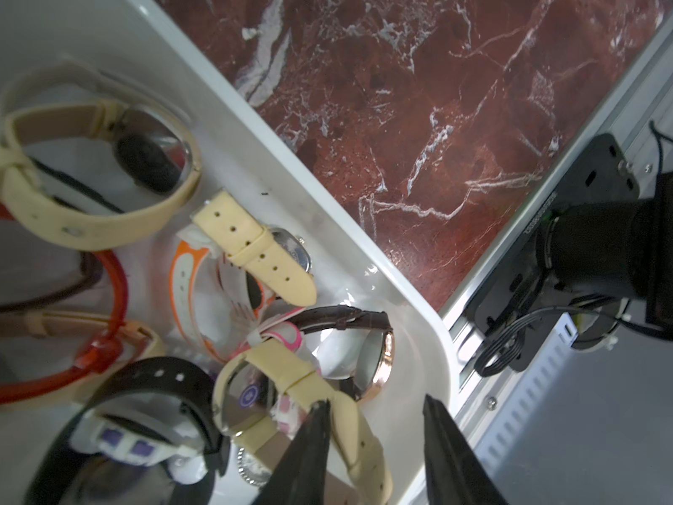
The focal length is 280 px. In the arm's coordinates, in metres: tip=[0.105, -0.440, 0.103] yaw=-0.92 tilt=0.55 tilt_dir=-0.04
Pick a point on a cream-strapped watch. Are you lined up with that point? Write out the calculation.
Cream-strapped watch: pixel (294, 381)
Spot straight below the gripper: (331, 339)
Offset right in the image: about -0.025 m
Offset up in the image: about 0.005 m (as if seen from straight overhead; perspective puts the point's pixel below the landing spot)
Image right, in the arm's axes = (cos(yaw), sin(yaw)) = (cos(-0.92), sin(-0.92)) = (0.606, -0.796)
Image up, in the arm's axes = (-sin(yaw), cos(yaw)) = (0.796, 0.606)
Move = offset right * image right + offset up * image up = -0.025 * (0.606, -0.796) + 0.005 * (0.796, 0.606) = (-0.011, 0.023) m
Goal = tip + move = (0.105, -0.440) + (-0.011, 0.023) = (0.094, -0.417) m
Length of the move = sqrt((-0.011)^2 + 0.023^2) = 0.025 m
Lined up (within 0.02 m)? 0.025 >= 0.02, so no
